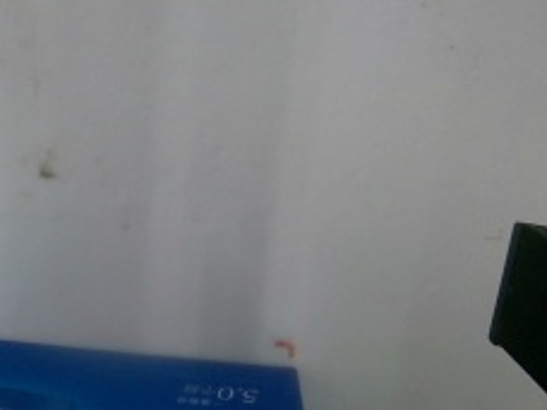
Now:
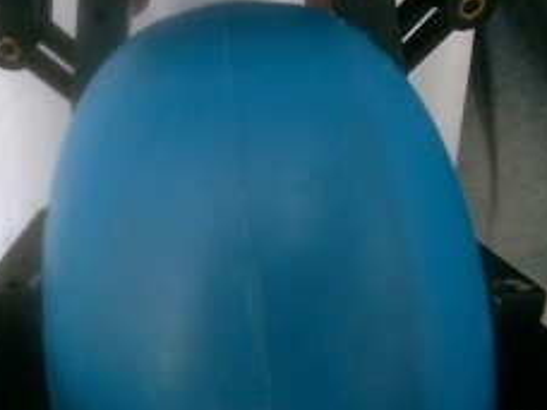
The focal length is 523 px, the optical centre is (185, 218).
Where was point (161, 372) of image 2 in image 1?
out of view
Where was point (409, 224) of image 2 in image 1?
out of view
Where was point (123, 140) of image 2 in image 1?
out of view
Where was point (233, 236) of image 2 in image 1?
out of view
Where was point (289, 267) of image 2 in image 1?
out of view
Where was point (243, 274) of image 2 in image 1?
out of view
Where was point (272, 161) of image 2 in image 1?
out of view
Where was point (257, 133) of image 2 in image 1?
out of view
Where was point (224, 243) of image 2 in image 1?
out of view
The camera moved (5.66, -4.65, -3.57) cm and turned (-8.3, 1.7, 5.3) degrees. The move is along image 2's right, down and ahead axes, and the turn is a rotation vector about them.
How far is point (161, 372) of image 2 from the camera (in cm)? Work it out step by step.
Match in image 1: out of view, so can't triangulate
Estimated depth: about 6.2 cm
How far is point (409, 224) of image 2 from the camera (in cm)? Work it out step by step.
Match in image 1: out of view, so can't triangulate
Estimated depth: about 6.5 cm
